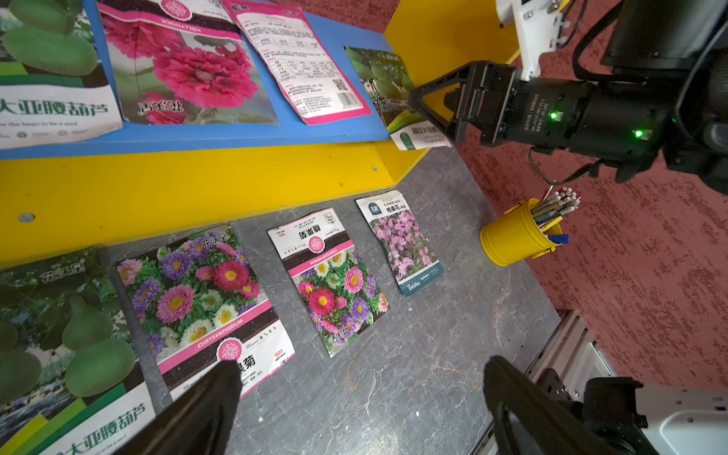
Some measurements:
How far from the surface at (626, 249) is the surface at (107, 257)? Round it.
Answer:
84 cm
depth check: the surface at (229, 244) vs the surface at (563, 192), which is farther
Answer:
the surface at (563, 192)
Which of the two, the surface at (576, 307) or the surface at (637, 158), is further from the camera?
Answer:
the surface at (576, 307)
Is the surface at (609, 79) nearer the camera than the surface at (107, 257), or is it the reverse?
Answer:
the surface at (609, 79)
